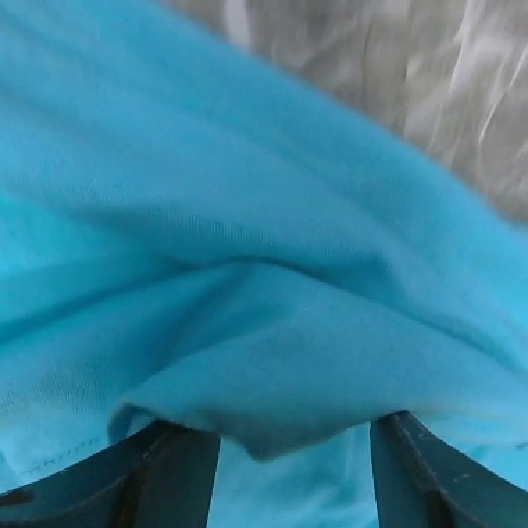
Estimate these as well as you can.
Q1. Give me the fingertip distance to the teal cloth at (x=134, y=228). Roughly is fine.
A1. Approx. 6 cm

